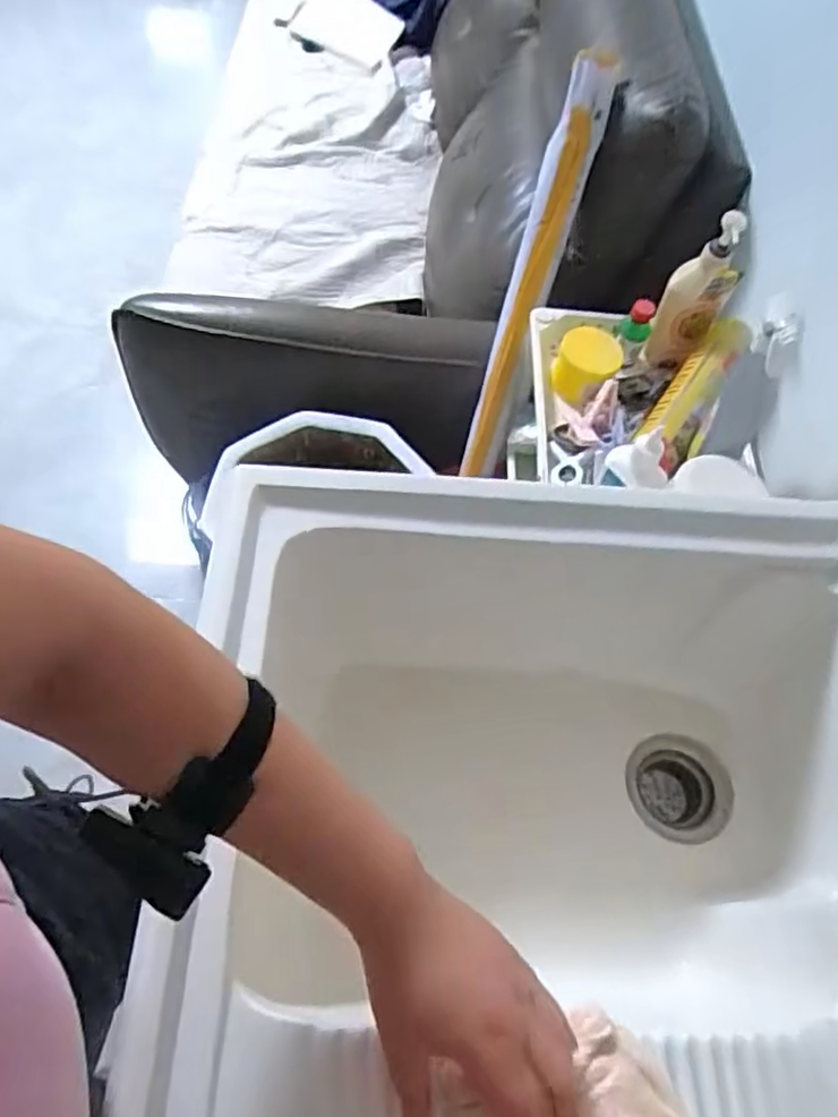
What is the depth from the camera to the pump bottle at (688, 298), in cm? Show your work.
Edge pixels: (747, 218), (645, 361)
Real span parallel to the image plane ≈ 23.3 cm
Span in pixels = √((747 − 645)² + (361 − 218)²) = 176 px
Focal length ≈ 720 px
Depth = focal length × real span ÷ span in pixels = 720 × 23.3 ÷ 176 = 95.3 cm
